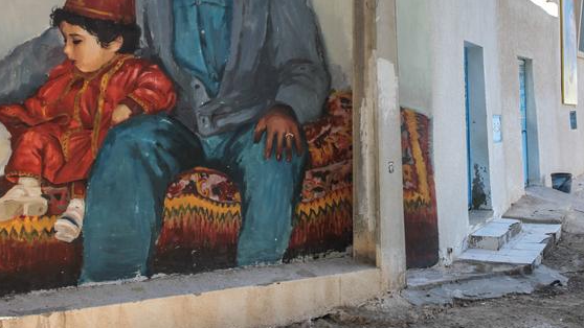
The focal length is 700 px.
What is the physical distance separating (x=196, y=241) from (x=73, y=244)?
0.88 meters

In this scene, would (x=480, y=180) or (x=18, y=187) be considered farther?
(x=480, y=180)

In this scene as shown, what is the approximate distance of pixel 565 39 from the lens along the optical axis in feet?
44.2

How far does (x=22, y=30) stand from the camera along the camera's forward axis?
14.9 ft

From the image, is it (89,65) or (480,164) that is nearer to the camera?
(89,65)

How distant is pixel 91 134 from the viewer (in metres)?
4.80

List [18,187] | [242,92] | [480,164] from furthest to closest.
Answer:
[480,164], [242,92], [18,187]

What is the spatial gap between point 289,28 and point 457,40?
214cm

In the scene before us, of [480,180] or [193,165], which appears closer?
[193,165]

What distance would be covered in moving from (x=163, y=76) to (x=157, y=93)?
0.13 m

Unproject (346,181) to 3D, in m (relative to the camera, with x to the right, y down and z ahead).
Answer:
(0.47, 0.14, 5.91)

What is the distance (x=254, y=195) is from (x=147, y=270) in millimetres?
1002

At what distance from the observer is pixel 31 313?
13.7ft

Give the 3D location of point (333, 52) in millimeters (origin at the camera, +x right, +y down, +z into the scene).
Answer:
(345, -928, 5796)

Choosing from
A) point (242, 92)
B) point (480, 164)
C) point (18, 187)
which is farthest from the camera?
point (480, 164)

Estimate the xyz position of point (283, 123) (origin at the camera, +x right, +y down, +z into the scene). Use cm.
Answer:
(-7, -32, 560)

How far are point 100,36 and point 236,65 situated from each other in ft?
3.48

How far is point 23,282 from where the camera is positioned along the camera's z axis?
460 cm

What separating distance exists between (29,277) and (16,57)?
1.42 meters

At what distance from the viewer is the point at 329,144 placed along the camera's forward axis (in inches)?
229

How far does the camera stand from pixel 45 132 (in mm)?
4637

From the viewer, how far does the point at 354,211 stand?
566 centimetres

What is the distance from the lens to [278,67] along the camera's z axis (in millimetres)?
5558
